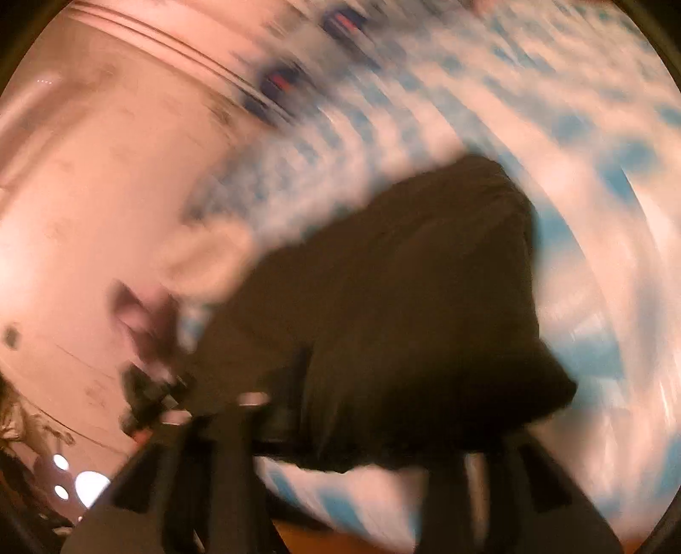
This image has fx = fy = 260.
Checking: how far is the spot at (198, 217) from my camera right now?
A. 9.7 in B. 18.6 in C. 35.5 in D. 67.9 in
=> C
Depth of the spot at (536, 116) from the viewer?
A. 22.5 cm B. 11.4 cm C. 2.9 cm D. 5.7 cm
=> A
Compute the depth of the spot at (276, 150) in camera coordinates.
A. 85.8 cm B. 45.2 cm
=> A
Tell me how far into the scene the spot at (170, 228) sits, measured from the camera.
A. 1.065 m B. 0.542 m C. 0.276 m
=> A
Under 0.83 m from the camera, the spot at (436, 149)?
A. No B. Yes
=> B
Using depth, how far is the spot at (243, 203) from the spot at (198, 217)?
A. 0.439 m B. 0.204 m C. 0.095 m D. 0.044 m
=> B
